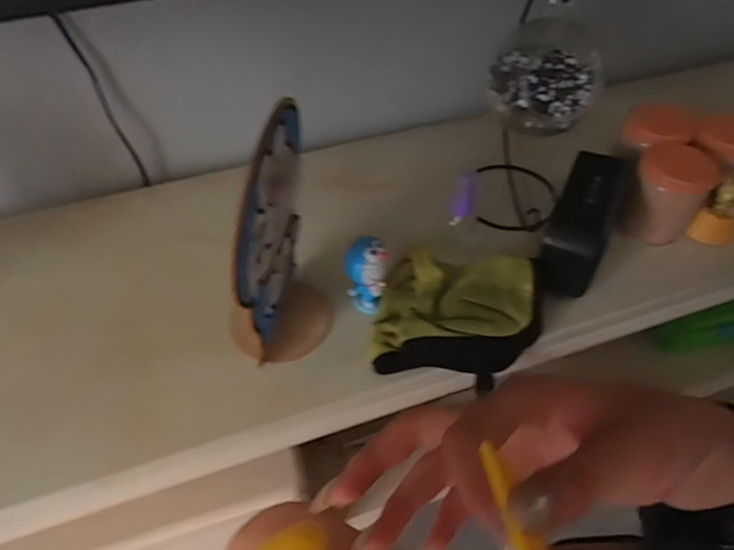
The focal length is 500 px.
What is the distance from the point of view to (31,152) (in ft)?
1.761

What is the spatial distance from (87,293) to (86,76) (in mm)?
210

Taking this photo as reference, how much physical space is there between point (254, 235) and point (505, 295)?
0.706 ft

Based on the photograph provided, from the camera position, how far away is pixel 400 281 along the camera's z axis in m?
0.459

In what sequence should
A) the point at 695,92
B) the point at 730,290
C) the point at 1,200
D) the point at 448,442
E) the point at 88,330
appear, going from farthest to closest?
the point at 695,92, the point at 1,200, the point at 730,290, the point at 88,330, the point at 448,442

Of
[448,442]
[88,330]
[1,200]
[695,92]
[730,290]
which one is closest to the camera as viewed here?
[448,442]

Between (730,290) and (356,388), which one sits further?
(730,290)

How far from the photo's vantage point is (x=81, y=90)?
1.627 ft

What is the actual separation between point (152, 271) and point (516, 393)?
380 millimetres

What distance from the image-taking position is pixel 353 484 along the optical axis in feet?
0.659

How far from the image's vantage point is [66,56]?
1.552 ft

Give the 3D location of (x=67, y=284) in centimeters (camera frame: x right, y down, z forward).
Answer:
(-28.3, 0.9, 47.7)

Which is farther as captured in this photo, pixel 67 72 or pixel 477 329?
pixel 67 72

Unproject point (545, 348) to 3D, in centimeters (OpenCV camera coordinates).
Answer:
(15.8, 6.6, 44.6)

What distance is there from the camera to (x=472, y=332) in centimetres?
39.2

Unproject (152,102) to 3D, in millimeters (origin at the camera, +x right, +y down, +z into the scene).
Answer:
(-232, -187, 545)

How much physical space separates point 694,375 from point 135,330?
827mm

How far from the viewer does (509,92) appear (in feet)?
1.457

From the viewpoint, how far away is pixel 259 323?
0.389 metres

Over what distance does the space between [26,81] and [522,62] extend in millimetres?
473

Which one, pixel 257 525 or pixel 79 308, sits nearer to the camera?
pixel 257 525

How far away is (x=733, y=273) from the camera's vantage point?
0.498m

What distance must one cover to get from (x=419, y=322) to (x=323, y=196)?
0.195m
